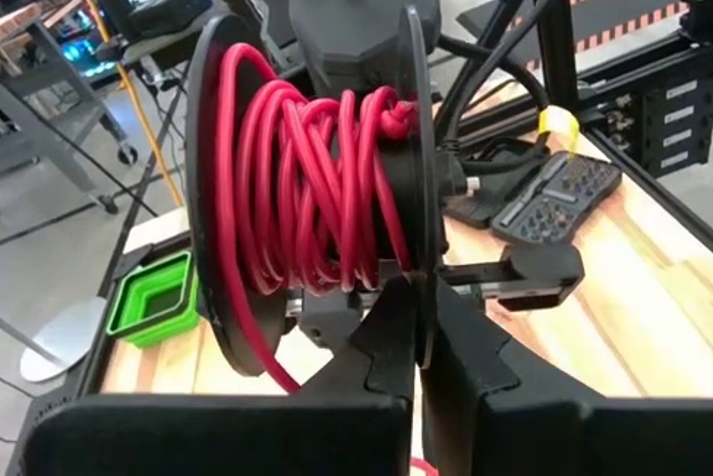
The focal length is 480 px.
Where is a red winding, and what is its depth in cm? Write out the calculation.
Pixel: (295, 195)
Opposite edges: (217, 216), (400, 223)
Size in pixels = √((400 − 217)² + (223 − 216)²) = 183 px
True size ≈ 3.6 cm
Depth = focal length × true size ÷ size in pixels = 480 × 3.6 ÷ 183 = 9.4 cm
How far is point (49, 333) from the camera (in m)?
2.096
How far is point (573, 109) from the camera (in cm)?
68.9
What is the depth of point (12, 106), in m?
2.337
